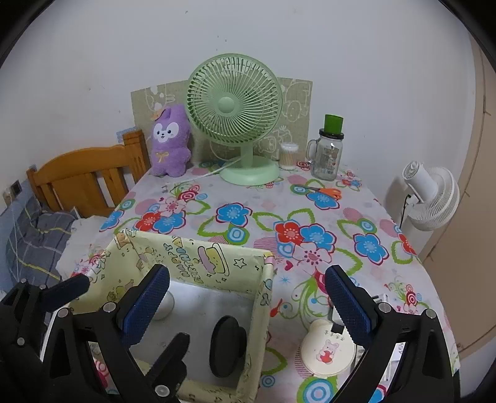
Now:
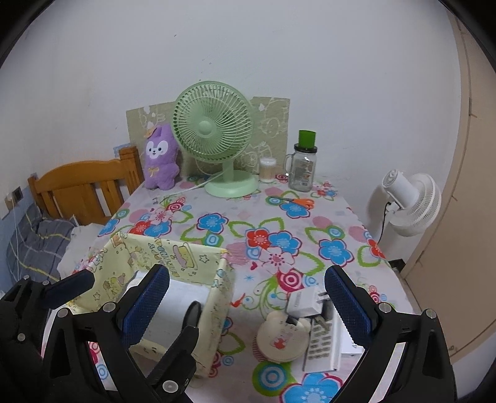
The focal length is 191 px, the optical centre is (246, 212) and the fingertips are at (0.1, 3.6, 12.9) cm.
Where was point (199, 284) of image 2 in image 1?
[228, 291]
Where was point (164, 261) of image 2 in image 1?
[184, 265]
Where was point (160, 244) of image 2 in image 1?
[180, 245]
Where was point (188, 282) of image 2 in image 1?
[213, 289]
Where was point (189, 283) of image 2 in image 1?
[215, 290]
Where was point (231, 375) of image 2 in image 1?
[273, 397]
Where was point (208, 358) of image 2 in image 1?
[255, 382]
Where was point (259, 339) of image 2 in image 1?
[303, 354]
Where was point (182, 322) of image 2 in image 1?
[210, 338]
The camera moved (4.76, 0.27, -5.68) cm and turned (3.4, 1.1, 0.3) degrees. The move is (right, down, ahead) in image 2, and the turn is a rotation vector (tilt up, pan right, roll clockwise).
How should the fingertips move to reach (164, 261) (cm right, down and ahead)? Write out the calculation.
Same point in image 1: (184, 265)
Lens distortion: too large to triangulate
Depth ≈ 27.3 cm
Right of the camera ≈ -12.8 cm
Down from the camera ≈ 7.7 cm
Offset = (right, down, depth) − fingertips = (-12.8, 7.7, 27.3) − (0.1, 3.6, 12.9) = (-12.9, 4.1, 14.4) cm
If I closed now, would that point be between the fingertips? no
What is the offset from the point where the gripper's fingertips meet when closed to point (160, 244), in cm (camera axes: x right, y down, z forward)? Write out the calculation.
Same point in image 1: (180, 245)
Lens distortion: too large to triangulate
Depth ≈ 25.9 cm
Right of the camera ≈ -12.6 cm
Down from the camera ≈ 4.7 cm
Offset = (right, down, depth) − fingertips = (-12.6, 4.7, 25.9) − (0.1, 3.6, 12.9) = (-12.7, 1.1, 13.0) cm
If I closed now, would that point be between the fingertips? no
